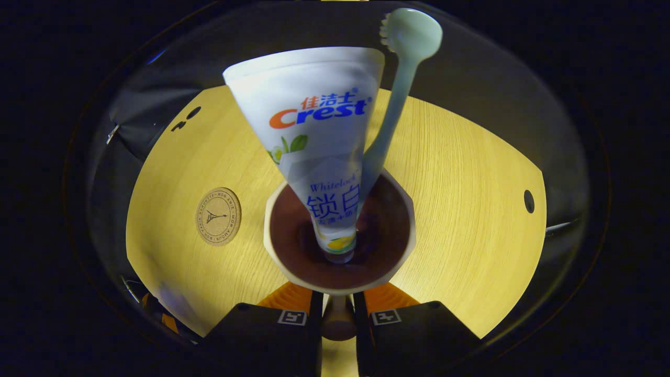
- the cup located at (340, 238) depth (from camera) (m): 0.087
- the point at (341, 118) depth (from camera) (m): 0.046
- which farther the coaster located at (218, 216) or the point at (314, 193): coaster located at (218, 216)
